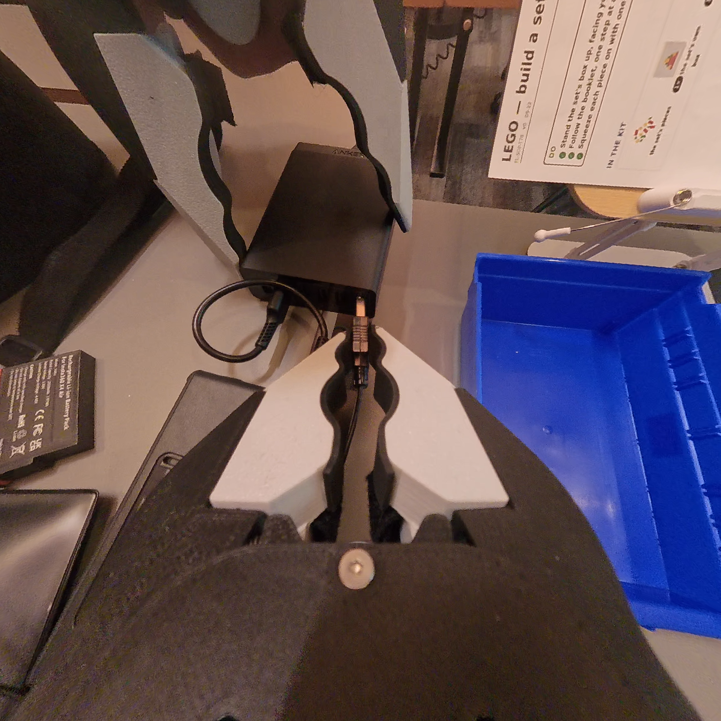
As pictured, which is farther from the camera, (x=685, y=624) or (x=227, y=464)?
(x=685, y=624)

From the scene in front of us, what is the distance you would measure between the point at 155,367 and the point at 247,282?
0.07 m

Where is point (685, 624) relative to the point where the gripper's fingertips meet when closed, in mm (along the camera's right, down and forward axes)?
(239, 210, 71)

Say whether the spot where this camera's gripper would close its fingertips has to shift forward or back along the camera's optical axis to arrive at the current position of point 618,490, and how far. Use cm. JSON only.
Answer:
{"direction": "forward", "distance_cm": 14.9}

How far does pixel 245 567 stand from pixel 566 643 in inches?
1.90

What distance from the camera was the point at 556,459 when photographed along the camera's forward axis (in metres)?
0.32

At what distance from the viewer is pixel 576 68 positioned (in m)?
0.22

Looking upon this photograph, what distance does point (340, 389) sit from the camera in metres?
0.10

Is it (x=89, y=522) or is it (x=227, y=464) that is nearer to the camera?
(x=227, y=464)

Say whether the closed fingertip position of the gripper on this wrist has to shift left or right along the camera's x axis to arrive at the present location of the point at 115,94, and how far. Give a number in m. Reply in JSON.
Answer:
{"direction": "left", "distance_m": 0.083}

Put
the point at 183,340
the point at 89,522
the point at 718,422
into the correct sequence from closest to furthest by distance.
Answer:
the point at 89,522, the point at 183,340, the point at 718,422

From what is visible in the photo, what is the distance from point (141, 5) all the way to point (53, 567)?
0.20 meters

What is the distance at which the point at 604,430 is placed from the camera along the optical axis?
324mm

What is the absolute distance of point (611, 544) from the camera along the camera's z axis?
28.4cm

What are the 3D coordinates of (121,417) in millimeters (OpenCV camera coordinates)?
(-117, 28, 148)

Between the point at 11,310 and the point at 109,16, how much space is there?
0.17 metres

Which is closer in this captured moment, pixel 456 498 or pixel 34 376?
pixel 456 498

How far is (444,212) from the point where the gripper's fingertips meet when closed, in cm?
39.9

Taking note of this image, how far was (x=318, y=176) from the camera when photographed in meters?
0.17

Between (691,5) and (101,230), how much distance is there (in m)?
0.40

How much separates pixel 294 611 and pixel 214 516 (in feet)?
0.08

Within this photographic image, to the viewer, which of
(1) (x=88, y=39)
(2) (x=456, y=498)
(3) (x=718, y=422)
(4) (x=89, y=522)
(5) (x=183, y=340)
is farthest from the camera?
(3) (x=718, y=422)

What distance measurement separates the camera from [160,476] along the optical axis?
0.12 m

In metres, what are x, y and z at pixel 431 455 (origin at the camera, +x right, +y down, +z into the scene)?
(0.017, 0.023, 0.073)

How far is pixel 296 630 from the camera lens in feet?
0.14

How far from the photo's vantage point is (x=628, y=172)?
0.23m

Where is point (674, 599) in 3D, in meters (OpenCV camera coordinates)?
(0.257, 0.195, 0.247)
